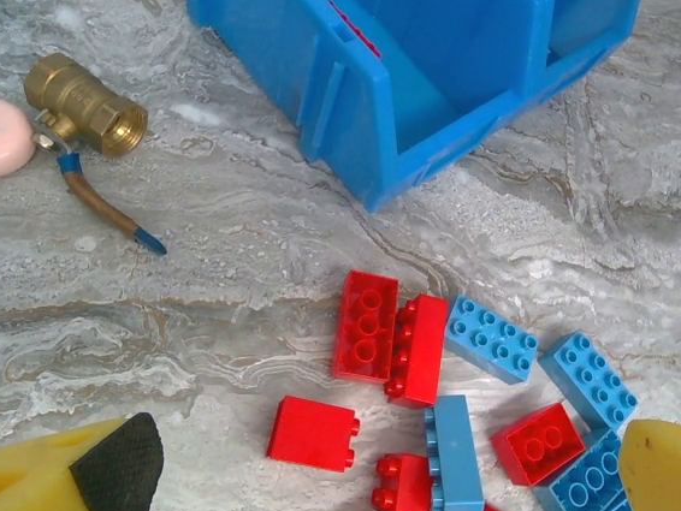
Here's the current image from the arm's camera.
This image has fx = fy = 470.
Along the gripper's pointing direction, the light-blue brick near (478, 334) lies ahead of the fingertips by 0.183 meters.
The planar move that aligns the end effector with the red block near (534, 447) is 0.093 meters right and 0.152 meters down.
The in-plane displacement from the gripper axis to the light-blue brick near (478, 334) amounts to 0.059 meters right and 0.095 meters down.
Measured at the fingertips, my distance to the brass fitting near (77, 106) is 0.278 meters.
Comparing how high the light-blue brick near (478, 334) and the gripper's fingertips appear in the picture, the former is higher.
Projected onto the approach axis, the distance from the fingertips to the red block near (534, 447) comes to 0.145 meters.
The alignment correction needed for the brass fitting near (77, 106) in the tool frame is 0.176 meters left and 0.040 meters up.
